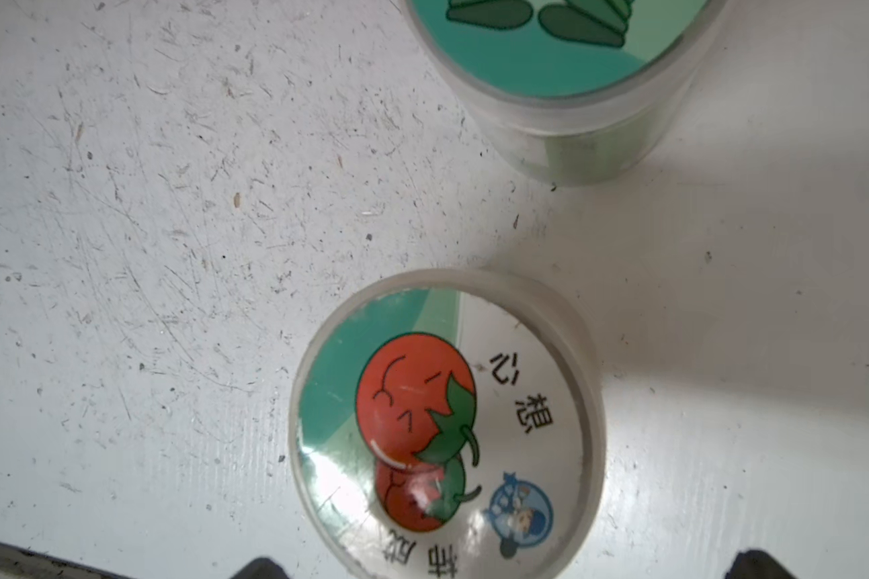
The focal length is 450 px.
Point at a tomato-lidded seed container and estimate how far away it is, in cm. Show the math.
Position in the image: (445, 453)
Endpoints: (290, 438), (604, 443)
Size in pixels = sqrt((604 - 290)^2 + (443 - 438)^2) = 314 px
Actual size ≈ 8.1 cm
Depth = focal length * actual size / size in pixels = 450 * 8.1 / 314 = 11.6 cm
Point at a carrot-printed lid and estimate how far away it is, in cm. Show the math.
Position in the image: (553, 13)
Endpoints: (412, 16), (698, 16)
Size in pixels = 698 - 412 = 286 px
Actual size ≈ 6.5 cm
Depth = focal length * actual size / size in pixels = 450 * 6.5 / 286 = 10.2 cm
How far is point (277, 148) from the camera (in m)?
0.21
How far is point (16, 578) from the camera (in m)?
0.26
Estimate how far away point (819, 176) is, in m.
0.17
